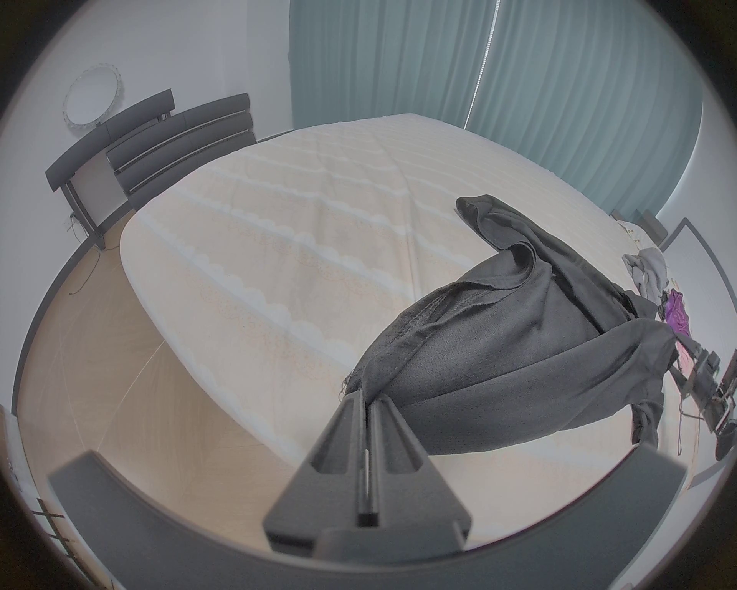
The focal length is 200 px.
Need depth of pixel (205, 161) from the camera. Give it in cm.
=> 111.1 cm.
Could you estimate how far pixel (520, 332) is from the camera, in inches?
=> 5.6 in.
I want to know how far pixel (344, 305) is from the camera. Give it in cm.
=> 15.8 cm.
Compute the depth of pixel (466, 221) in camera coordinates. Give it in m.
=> 0.245 m.
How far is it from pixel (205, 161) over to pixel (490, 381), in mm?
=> 2032 mm.
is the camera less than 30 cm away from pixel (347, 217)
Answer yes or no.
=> Yes.
